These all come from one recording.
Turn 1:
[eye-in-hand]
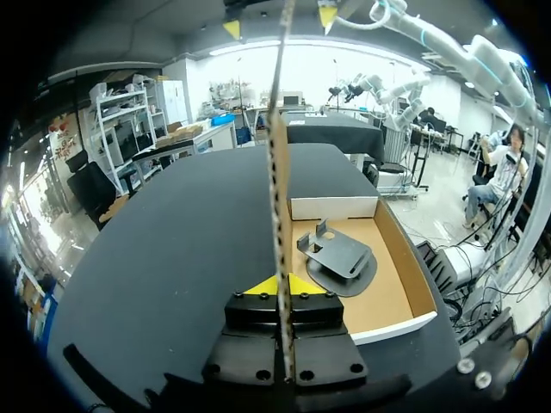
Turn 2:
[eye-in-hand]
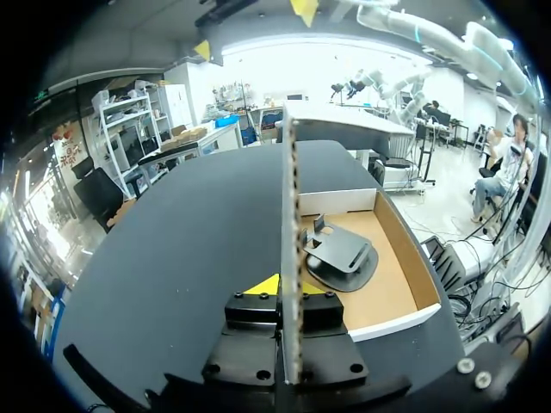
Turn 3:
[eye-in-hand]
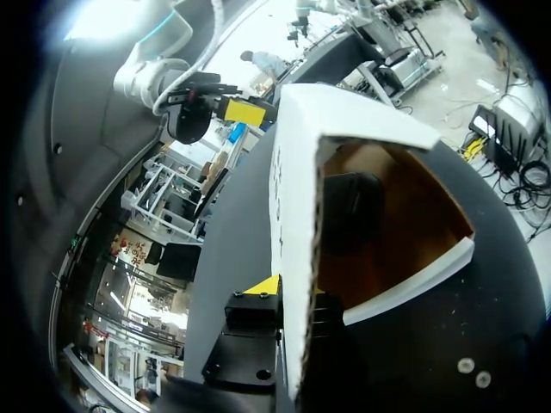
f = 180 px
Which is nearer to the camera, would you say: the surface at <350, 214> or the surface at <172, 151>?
the surface at <350, 214>

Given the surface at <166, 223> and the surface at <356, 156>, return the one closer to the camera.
the surface at <356, 156>

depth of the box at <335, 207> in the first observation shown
11.1 inches

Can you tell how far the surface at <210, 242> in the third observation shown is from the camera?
23.1 inches

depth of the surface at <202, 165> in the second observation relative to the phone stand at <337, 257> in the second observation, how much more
15.7 inches

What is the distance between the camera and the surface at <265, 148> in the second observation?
25.7 inches

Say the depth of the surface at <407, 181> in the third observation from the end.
59.0 inches

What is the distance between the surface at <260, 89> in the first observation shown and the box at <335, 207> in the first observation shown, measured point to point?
182.9 inches

